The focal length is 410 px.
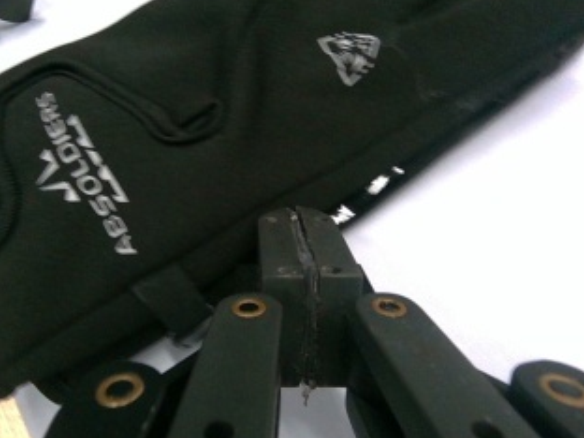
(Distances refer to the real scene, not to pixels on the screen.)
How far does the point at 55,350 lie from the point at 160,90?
0.086 m

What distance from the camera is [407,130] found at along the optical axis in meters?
0.136

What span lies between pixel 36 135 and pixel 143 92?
3.6 centimetres

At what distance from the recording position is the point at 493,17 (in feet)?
0.492

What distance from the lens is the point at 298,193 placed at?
0.122 meters

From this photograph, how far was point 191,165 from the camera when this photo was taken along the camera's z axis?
0.116 metres

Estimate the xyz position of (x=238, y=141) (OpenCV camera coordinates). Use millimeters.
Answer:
(-17, -24, 124)

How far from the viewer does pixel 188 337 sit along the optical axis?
0.321 feet

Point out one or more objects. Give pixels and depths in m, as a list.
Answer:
- black glove (171, 126): 0.122 m

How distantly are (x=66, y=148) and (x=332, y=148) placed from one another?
0.284 ft

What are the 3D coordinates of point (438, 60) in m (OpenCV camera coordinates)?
(0.050, -0.054, 0.144)

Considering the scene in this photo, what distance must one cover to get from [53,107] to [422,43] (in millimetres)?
126

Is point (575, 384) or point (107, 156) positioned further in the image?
point (107, 156)

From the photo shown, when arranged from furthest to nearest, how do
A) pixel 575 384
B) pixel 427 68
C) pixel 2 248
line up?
pixel 427 68 > pixel 2 248 > pixel 575 384

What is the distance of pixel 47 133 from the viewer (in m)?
0.124

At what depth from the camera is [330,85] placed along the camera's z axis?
13.8 cm

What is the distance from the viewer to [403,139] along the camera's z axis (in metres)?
0.134

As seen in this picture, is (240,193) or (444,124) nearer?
(240,193)
